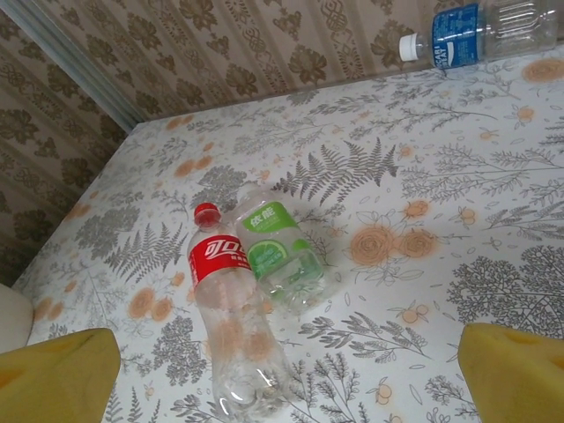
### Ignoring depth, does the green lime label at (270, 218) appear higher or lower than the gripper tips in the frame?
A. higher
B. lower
A.

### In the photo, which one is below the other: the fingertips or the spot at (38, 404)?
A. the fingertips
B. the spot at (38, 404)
B.

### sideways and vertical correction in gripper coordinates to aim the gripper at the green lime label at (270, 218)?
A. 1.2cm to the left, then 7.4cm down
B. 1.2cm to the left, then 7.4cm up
A.

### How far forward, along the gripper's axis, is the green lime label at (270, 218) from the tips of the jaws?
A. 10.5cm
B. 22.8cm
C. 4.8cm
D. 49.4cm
B.

